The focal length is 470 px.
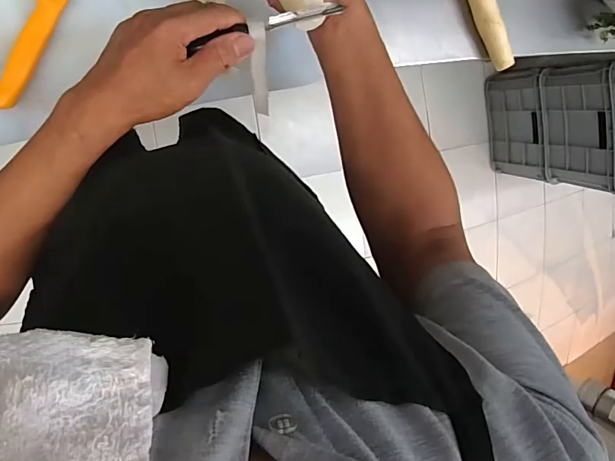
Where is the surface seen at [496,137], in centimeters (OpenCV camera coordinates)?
(69.7, -30.4, 157.2)

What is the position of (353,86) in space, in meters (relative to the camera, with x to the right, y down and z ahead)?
(0.041, -0.115, 0.370)

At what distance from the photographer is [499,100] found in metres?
1.51

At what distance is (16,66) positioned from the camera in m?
0.36

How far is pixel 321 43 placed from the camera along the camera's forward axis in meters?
0.38

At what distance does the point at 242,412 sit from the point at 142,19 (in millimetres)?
263

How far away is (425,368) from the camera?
0.23m

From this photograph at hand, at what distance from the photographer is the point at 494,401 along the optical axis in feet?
0.72

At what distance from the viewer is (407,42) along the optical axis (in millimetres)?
544

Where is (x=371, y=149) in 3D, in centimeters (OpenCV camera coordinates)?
(5.4, -6.5, 38.0)

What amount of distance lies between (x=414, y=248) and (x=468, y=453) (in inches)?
7.90

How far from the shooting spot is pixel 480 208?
1.69 m

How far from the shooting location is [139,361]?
169 millimetres

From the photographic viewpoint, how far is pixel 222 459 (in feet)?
0.55
